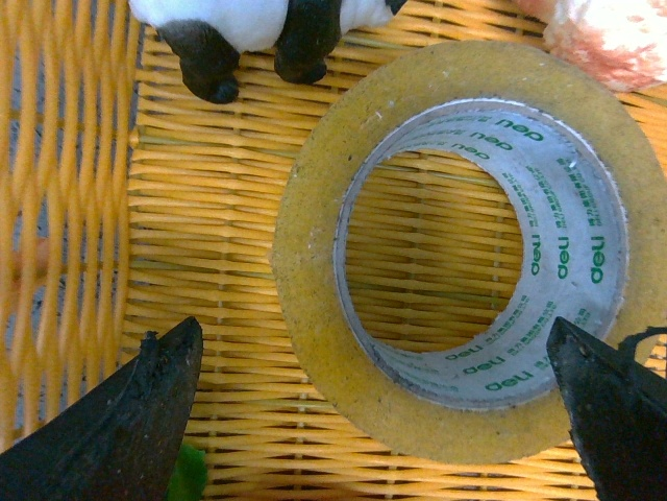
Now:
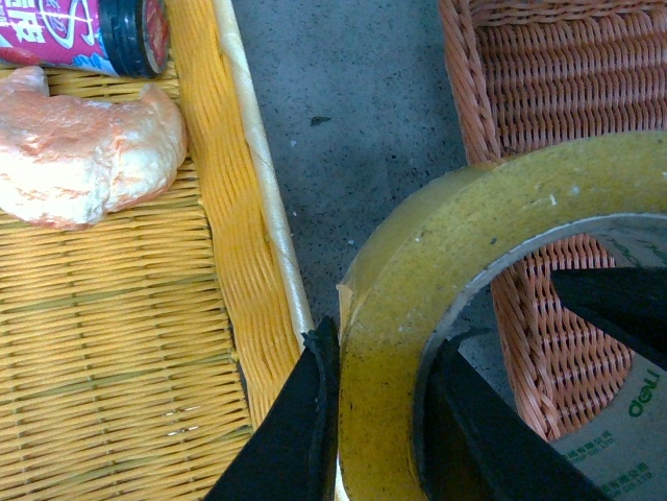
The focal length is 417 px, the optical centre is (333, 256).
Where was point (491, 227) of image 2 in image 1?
moved
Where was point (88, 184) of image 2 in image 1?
out of view
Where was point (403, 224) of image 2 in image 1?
moved
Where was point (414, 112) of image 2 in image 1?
out of view
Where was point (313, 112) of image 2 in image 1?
out of view
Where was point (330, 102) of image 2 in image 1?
out of view
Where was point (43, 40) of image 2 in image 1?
out of view
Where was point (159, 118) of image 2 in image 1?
out of view
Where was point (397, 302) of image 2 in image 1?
moved
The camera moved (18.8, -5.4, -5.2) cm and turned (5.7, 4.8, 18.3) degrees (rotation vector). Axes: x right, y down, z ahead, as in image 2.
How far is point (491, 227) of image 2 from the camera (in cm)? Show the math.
Match in image 1: it moved, so can't triangulate
Estimated depth ≈ 7.5 cm
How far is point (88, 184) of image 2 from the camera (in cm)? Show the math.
Match in image 1: out of view, so can't triangulate
Estimated depth ≈ 18.4 cm
